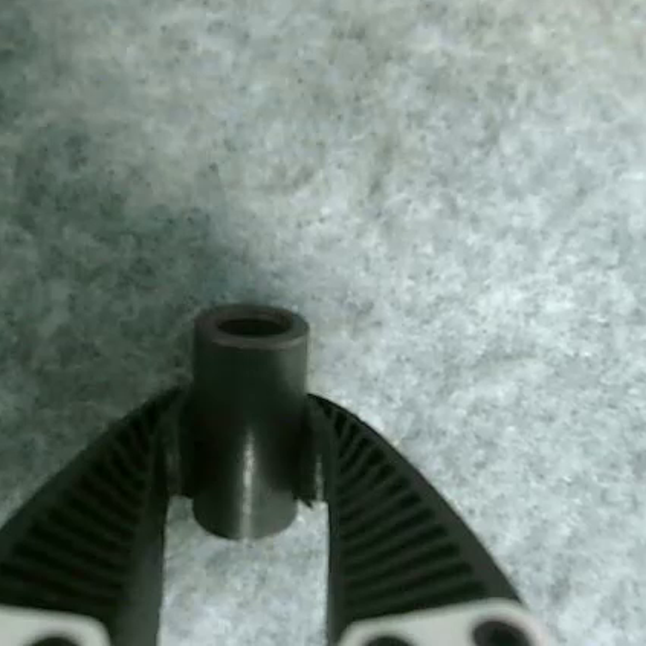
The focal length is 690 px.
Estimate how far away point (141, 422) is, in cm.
10.7
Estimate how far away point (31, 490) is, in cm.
11.7
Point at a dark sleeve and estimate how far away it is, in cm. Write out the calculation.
Pixel: (254, 362)
Edges: (248, 304), (248, 538)
Apparent size = 538 - 304 = 234 px
True size ≈ 3.7 cm
Distance = focal length · true size / apparent size = 690 · 3.7 / 234 = 10.9 cm
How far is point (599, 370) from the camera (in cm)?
14.5
